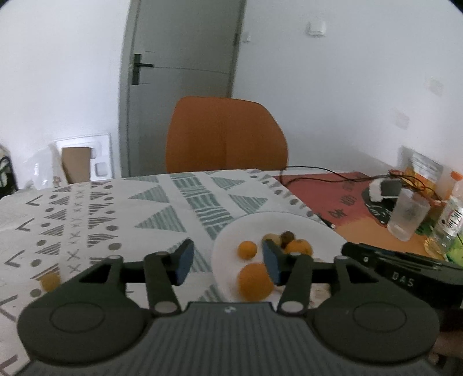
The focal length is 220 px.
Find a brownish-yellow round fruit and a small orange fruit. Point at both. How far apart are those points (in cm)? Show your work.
Brownish-yellow round fruit: pixel (246, 250), depth ≈ 25.9 cm
Small orange fruit: pixel (301, 245), depth ≈ 26.6 cm
Offset in the image plane ≈ 7.3 cm
Depth offset = 26.6 - 25.9 = 0.7 cm
Distance = √(offset in the image plane² + depth offset²) = √(7.3² + 0.7²) = 7.3 cm
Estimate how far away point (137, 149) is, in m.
1.508
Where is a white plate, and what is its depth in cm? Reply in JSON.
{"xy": [251, 227], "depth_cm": 30.2}
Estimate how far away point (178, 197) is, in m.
0.389
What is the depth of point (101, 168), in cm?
141.9
